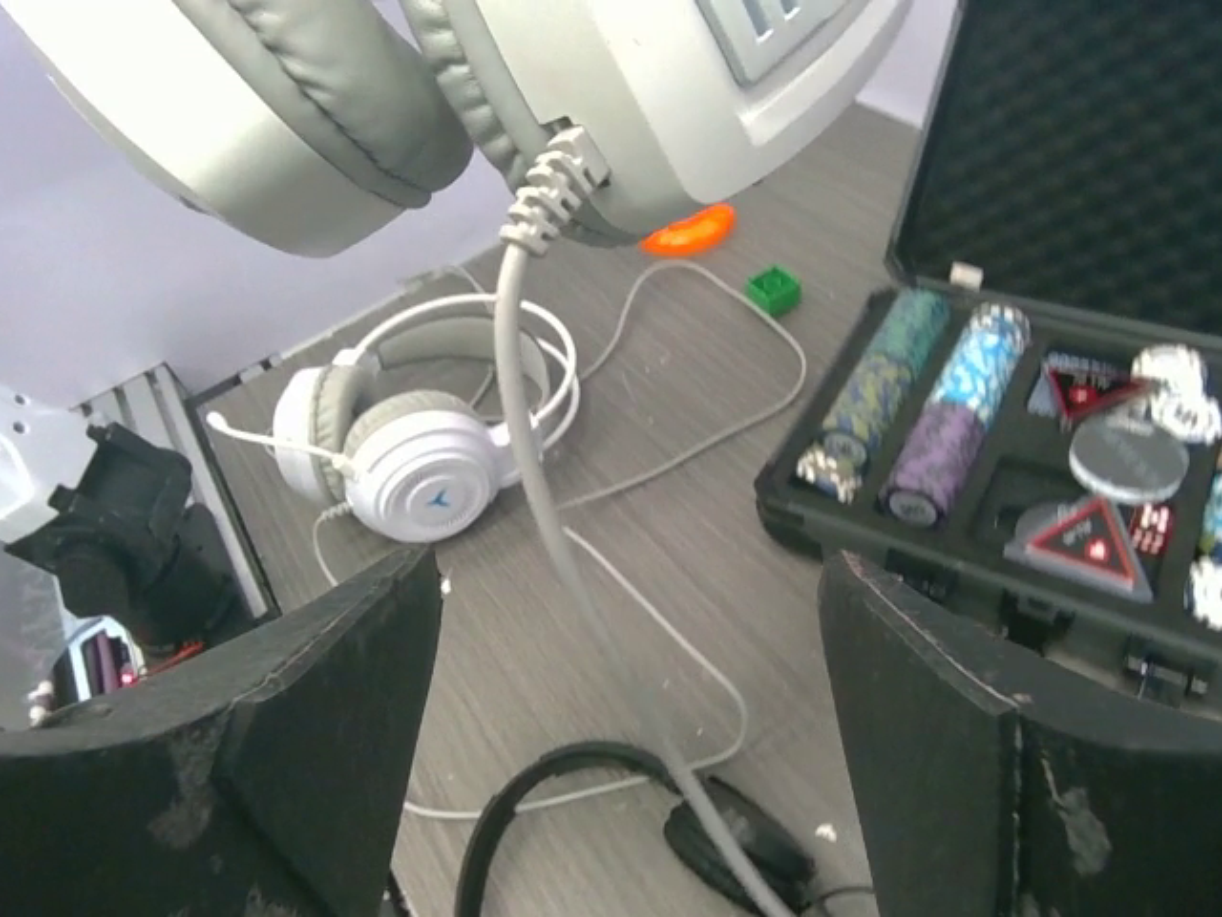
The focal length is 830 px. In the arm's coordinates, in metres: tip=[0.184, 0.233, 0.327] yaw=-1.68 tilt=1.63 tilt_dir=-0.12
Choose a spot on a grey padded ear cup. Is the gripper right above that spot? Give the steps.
Grey padded ear cup: at (329, 65)
Spot straight below the gripper: below the image
Offset right in the image ≈ -0.031 m
Offset up in the image ≈ 0.039 m
Image right, in the arm's axes = (cos(yaw), sin(yaw)) = (cos(-1.68), sin(-1.68)) = (-0.109, -0.994)
Image up, in the arm's axes = (-sin(yaw), cos(yaw)) = (0.994, -0.109)
Move = offset right × image right + offset up × image up = -0.031 × (-0.109, -0.994) + 0.039 × (0.994, -0.109) = (0.042, 0.027) m
Target = tip + move = (0.184, 0.233) + (0.042, 0.027) = (0.226, 0.260) m
Length of the move = √(0.042² + 0.027²) = 0.050 m
Lined up (within 0.02 m)? 0.050 ≥ 0.02, so no
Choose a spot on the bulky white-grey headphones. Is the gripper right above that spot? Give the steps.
Bulky white-grey headphones: at (398, 453)
Spot straight below the gripper: below the image
Offset right in the image ≈ -0.178 m
Offset up in the image ≈ 0.261 m
Image right, in the arm's axes = (cos(yaw), sin(yaw)) = (cos(-1.68), sin(-1.68)) = (-0.109, -0.994)
Image up, in the arm's axes = (-sin(yaw), cos(yaw)) = (0.994, -0.109)
Move = offset right × image right + offset up × image up = -0.178 × (-0.109, -0.994) + 0.261 × (0.994, -0.109) = (0.279, 0.148) m
Target = tip + move = (0.184, 0.233) + (0.279, 0.148) = (0.463, 0.381) m
Length of the move = √(0.279² + 0.148²) = 0.316 m
Lined up (within 0.02 m)? 0.316 ≥ 0.02, so no
